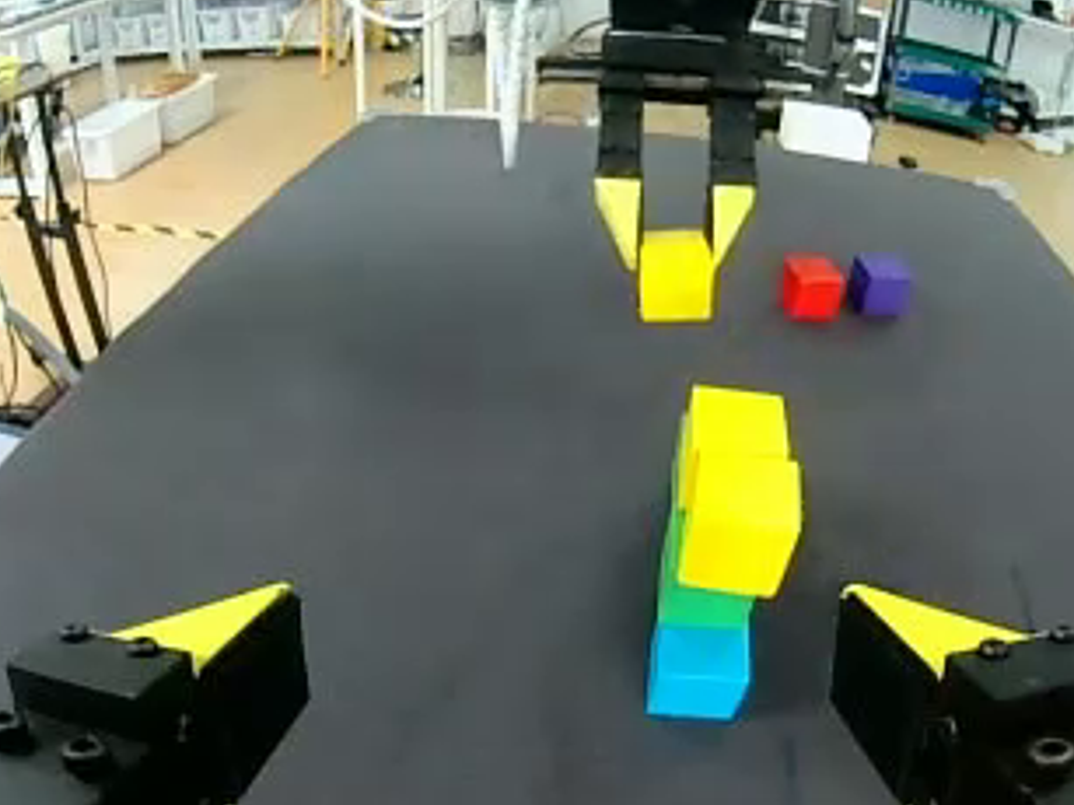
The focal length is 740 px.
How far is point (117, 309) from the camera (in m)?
1.765
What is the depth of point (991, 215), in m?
0.635
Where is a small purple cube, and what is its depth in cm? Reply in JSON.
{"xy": [879, 285], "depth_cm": 45.0}
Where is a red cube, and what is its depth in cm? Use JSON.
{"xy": [809, 278], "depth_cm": 44.0}
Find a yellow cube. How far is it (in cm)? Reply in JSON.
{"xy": [669, 260], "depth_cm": 31.6}
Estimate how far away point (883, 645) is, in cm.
8.7
